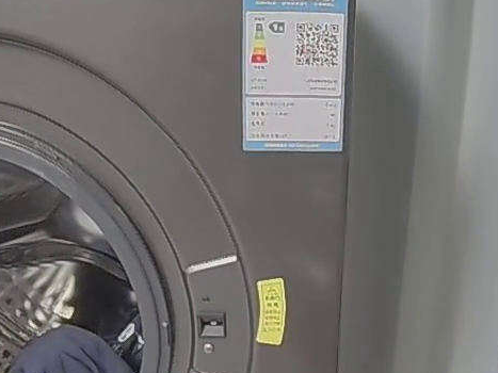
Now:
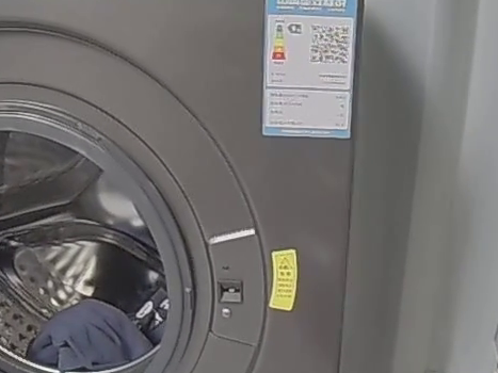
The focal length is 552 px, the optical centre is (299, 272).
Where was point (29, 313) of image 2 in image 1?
[5, 338]
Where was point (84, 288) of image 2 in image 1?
[64, 309]
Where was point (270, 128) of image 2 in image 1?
[251, 143]
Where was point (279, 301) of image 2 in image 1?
[267, 334]
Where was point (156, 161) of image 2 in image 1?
[125, 183]
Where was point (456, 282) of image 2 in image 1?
[456, 292]
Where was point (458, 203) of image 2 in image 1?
[456, 209]
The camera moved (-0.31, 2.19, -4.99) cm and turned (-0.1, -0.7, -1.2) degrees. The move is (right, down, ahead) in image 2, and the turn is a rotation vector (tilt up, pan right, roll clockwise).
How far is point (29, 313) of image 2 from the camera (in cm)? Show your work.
Match in image 1: (5, 338)
Lens distortion: too large to triangulate
Depth: about 79.7 cm
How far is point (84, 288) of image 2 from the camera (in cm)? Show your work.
Match in image 1: (64, 309)
Lens distortion: too large to triangulate
Depth: about 82.2 cm
